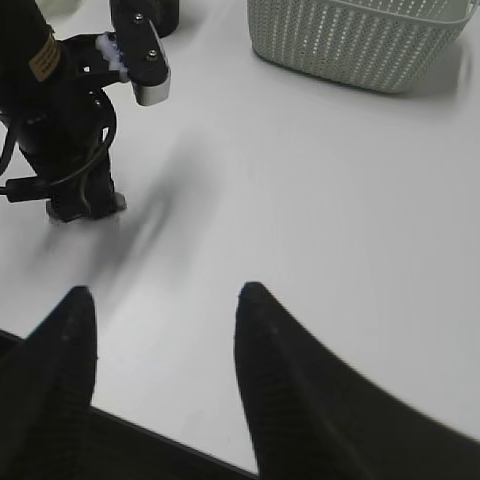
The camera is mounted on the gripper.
In the gripper's forward direction, the gap from the tips to the basket at (x=378, y=45) measures 35.2 cm.
To be aimed dead at the basket at (x=378, y=45), I should move in my camera view up.
Relative to the jaws, the side-to-side position of the basket at (x=378, y=45) is 19.0 cm to the right.
